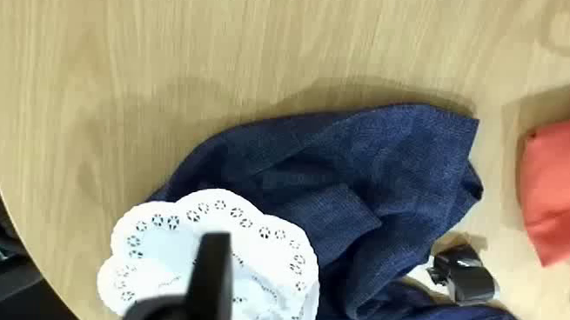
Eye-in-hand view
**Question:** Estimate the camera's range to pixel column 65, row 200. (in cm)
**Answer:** 71.2

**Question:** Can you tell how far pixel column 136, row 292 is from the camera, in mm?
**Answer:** 668

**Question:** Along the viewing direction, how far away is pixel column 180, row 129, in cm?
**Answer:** 66.6

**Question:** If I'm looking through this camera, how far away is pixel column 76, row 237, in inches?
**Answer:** 29.0

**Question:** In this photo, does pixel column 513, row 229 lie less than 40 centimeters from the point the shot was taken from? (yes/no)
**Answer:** No

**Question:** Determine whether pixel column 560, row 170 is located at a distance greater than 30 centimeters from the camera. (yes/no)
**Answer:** Yes

